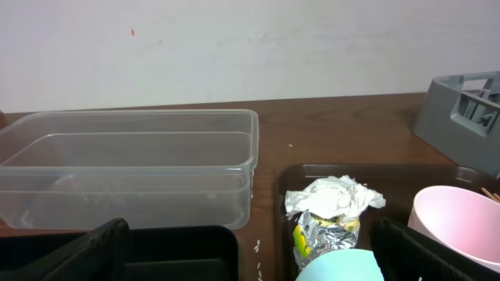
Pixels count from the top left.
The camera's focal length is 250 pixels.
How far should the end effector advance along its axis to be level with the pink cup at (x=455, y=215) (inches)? About 4.0 inches.
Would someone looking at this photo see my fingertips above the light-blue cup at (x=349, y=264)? Yes.
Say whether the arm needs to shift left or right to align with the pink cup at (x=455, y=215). Right.
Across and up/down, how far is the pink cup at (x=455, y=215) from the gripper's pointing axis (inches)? 7.2 inches to the right, 3.4 inches down.
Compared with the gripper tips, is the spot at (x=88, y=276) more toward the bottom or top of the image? Bottom.
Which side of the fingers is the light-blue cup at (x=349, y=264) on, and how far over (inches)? 3.2 inches to the right.
